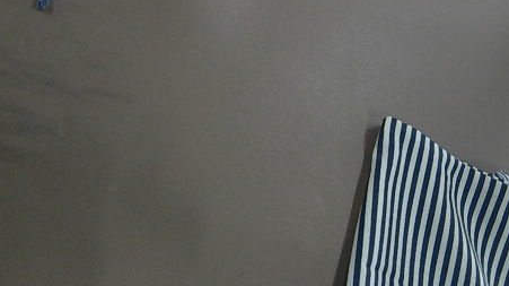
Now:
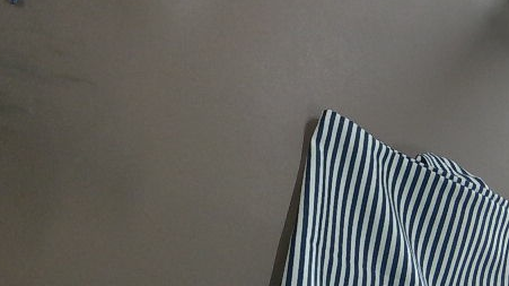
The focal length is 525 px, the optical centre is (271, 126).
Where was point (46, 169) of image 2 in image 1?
[78, 198]
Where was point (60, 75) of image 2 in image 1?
[93, 90]
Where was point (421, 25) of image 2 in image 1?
[487, 27]
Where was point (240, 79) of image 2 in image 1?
[292, 92]
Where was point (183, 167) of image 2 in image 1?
[230, 194]
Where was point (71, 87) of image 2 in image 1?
[105, 104]
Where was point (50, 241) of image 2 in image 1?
[81, 282]
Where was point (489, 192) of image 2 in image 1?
out of view
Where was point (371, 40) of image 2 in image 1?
[434, 45]
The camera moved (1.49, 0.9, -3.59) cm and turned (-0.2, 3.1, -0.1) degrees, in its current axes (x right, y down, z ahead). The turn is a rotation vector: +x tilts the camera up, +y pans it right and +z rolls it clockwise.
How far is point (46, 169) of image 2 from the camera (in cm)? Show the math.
Same point in image 1: (78, 198)
Lens distortion: small
With the camera's turn undone = (78, 198) rotated by (0.2, -3.1, 0.1) degrees = (45, 197)
Parallax in y = 197 − 169 = 28 px
Pixels from centre = 197 − 126 = 71 px
Depth = (focal length × move down − pixels from centre × move ahead) ÷ parallax = (525 × 0.9 − 71 × (-3.59)) ÷ 28 = (472.5 − (-254.89)) ÷ 28 = 727.39 ÷ 28 = 26.0 cm
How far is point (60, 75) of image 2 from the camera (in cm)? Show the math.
Same point in image 1: (93, 90)
Lens distortion: small
With the camera's turn undone = (93, 90) rotated by (0.2, -3.1, 0.1) degrees = (61, 87)
Parallax in y = 87 − 75 = 12 px
Pixels from centre = 87 − 126 = -39 px
Depth = (focal length × move down − pixels from centre × move ahead) ÷ parallax = (525 × 0.9 − (-39) × (-3.59)) ÷ 12 = (472.5 − 140.01) ÷ 12 = 332.49 ÷ 12 = 27.7 cm
